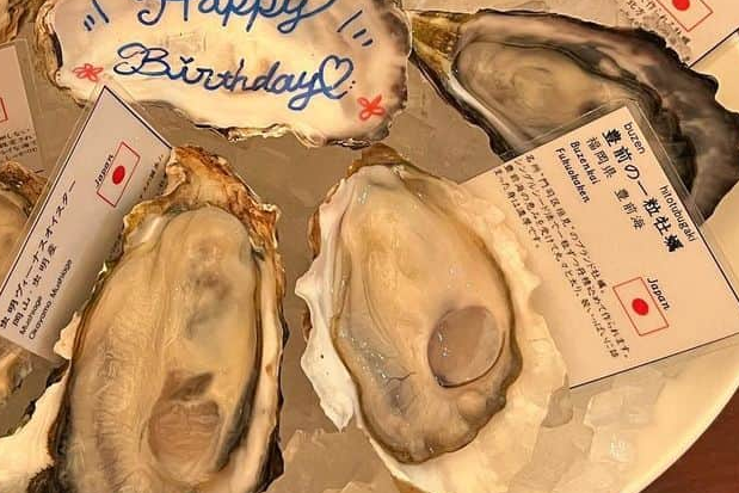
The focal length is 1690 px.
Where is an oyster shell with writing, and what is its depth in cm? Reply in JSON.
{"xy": [236, 32], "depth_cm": 43.5}
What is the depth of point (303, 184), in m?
0.453
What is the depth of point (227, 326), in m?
0.438
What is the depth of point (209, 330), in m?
0.439
